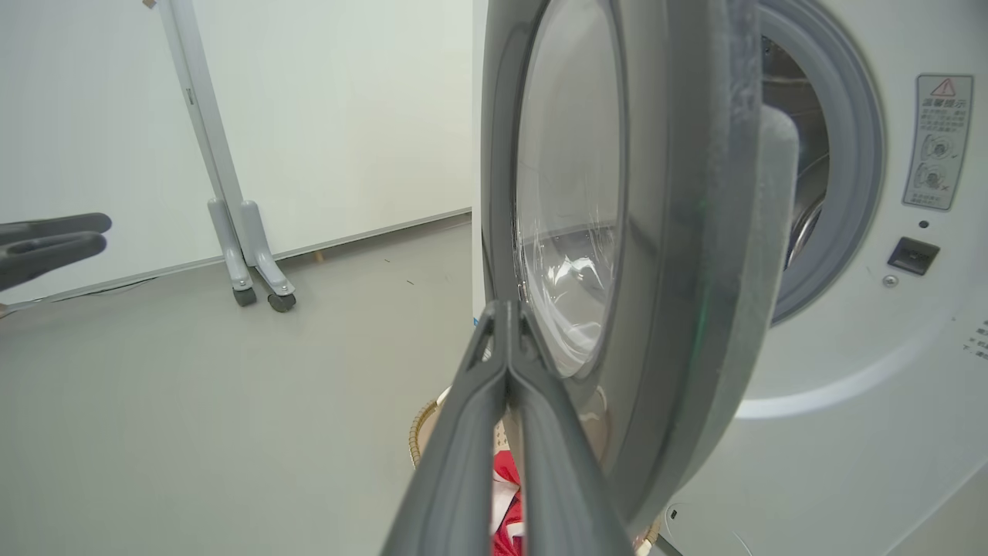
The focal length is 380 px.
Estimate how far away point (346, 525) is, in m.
0.565
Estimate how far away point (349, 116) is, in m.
0.977
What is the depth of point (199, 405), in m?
0.765
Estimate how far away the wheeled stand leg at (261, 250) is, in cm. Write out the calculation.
True size ≈ 29.6 cm
Opposite edges: (241, 206), (288, 310)
Size in pixels = √((288 - 241)² + (310 - 206)²) = 114 px
Depth = focal length × true size / size in pixels = 380 × 29.6 / 114 = 98.7 cm
